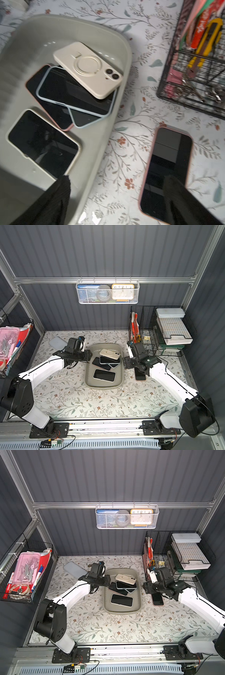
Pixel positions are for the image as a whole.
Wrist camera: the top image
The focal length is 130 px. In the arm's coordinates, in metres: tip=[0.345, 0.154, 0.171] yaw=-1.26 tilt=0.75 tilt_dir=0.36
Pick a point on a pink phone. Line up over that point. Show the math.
Pink phone: pixel (168, 156)
Where the gripper would land: (123, 162)
Offset right in the picture: about 0.087 m
Offset up in the picture: about 0.013 m
Picture right, in the arm's axes = (cos(yaw), sin(yaw)) = (cos(-1.26), sin(-1.26)) = (0.306, -0.952)
Picture up, in the arm's axes = (-sin(yaw), cos(yaw)) = (0.952, 0.306)
Move = offset right * picture right + offset up * picture up = 0.087 * (0.306, -0.952) + 0.013 * (0.952, 0.306) = (0.039, -0.079) m
Target = tip + move = (0.345, 0.154) + (0.039, -0.079) = (0.384, 0.075) m
Length of the move = sqrt(0.039^2 + (-0.079)^2) = 0.088 m
Lined up before moving (within 0.02 m)? 0.088 >= 0.02, so no
